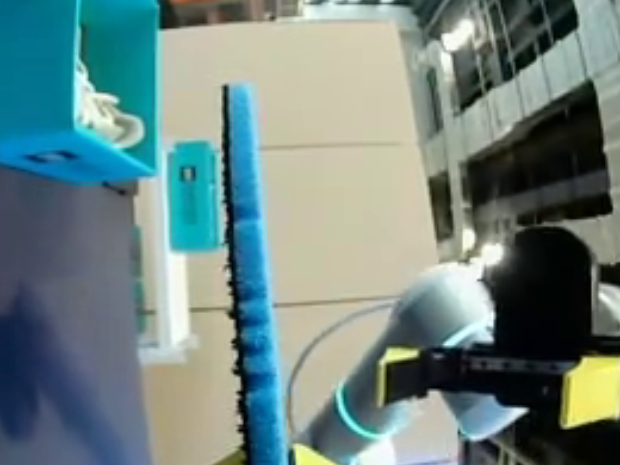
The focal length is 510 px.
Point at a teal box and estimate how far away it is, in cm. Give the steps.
Location: (194, 158)
Edge pixels: (194, 141), (194, 251)
Size in the image = 251 - 141 = 110 px
Actual size ≈ 40.6 cm
Distance = focal length · actual size / size in the image = 510 · 40.6 / 110 = 188.2 cm
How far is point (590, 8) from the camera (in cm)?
438.8
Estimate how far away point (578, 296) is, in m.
0.26
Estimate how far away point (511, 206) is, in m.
6.55
